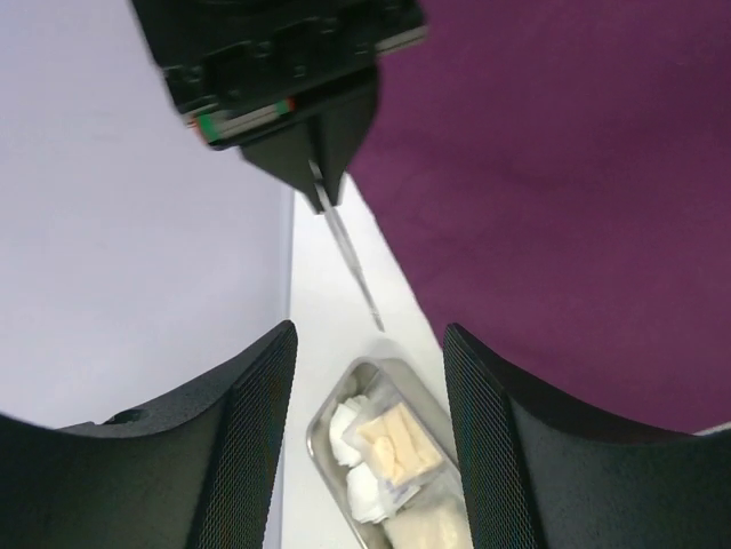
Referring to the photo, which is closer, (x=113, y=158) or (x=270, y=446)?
(x=270, y=446)

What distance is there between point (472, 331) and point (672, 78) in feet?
0.762

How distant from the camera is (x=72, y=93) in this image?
41.4cm

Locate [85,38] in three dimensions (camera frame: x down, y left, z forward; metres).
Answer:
(-0.226, 0.273, 0.417)

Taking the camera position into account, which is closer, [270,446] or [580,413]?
[580,413]

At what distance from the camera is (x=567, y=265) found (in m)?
0.336

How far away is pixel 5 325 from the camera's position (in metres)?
0.395

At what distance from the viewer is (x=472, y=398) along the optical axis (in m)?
0.114

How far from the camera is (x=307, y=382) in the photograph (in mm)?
566

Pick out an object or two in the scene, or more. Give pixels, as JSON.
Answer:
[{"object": "thin steel instrument", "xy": [350, 256]}]

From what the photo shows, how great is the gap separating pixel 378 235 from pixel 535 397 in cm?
38.9

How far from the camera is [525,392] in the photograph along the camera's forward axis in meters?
0.092

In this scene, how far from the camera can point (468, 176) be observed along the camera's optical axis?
39.0 cm

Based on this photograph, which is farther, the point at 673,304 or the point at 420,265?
the point at 420,265

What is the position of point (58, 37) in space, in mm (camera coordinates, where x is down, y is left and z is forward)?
(-220, 287, 403)

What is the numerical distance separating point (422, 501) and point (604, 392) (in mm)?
197

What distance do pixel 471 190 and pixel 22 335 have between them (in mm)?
429

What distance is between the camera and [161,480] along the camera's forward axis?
5.8 centimetres
